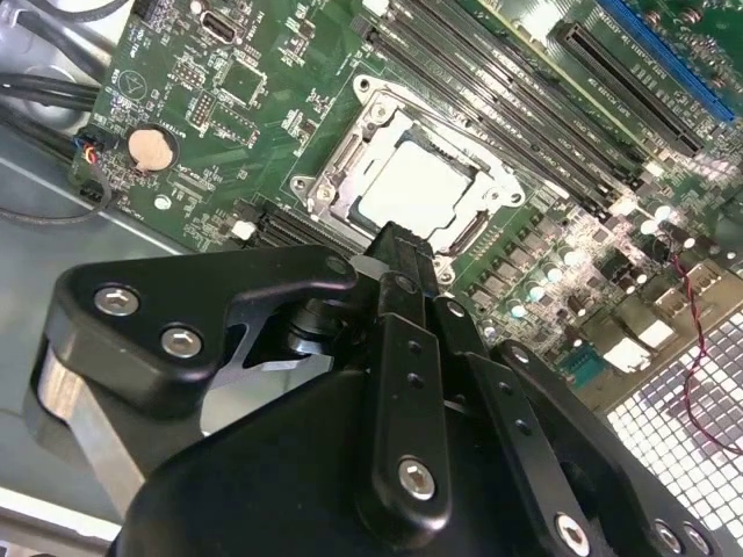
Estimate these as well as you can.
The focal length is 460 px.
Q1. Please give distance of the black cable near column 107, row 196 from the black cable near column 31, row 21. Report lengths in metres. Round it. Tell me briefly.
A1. roughly 0.08 metres

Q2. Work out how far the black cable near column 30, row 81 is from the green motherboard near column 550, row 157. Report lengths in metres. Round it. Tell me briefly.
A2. Roughly 0.25 metres in a straight line.

